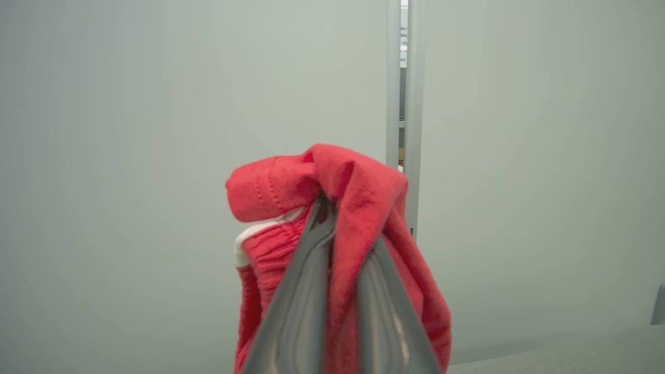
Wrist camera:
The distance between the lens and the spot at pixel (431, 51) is 20.6 in.
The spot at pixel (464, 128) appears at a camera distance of 22.2 in.
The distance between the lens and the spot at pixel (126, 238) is 20.3 in.
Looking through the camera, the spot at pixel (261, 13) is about 19.5 in away.
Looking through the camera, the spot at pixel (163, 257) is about 21.0 in away.
